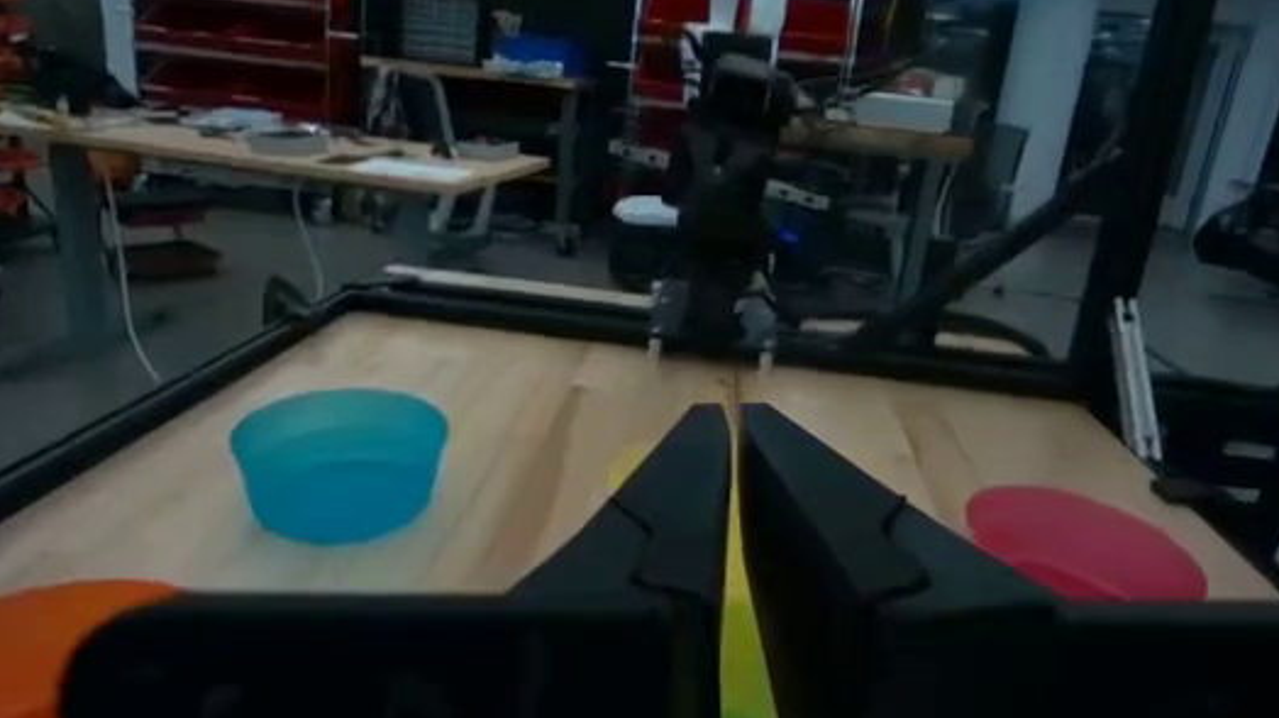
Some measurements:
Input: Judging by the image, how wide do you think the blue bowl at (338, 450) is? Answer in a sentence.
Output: The blue bowl at (338, 450) is approximately 104 mm in width.
